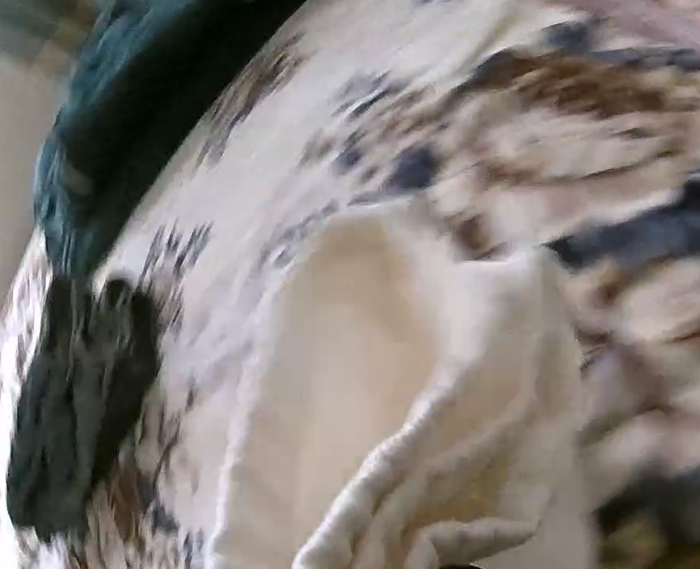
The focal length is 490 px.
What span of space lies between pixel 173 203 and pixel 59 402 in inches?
11.45

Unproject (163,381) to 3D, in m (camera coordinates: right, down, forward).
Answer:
(-0.193, 0.091, 0.466)

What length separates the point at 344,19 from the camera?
0.532m

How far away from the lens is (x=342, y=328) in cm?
14.7

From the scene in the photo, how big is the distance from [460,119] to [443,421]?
0.916 ft

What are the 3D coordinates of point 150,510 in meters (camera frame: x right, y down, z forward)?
(-0.204, 0.209, 0.413)

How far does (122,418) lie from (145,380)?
0.063 m

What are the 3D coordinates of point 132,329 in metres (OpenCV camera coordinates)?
(-0.257, 0.041, 0.532)

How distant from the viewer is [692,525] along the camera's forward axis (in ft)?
0.487

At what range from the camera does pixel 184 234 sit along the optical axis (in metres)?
0.551

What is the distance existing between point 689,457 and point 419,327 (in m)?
0.138

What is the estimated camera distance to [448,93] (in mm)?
352

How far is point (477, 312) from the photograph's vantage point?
0.123 meters

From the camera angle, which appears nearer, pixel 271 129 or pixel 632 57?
pixel 632 57

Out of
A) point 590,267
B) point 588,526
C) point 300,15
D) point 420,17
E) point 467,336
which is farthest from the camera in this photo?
point 300,15

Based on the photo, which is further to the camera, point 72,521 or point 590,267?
point 72,521

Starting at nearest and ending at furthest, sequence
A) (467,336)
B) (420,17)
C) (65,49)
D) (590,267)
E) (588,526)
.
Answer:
(467,336), (588,526), (590,267), (420,17), (65,49)

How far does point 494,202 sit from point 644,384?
0.470ft

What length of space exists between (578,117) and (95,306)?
21.54 inches

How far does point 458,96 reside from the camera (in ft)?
1.129

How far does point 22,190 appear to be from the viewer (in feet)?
5.123

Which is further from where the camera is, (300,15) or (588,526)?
(300,15)

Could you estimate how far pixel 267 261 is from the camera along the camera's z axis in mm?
415
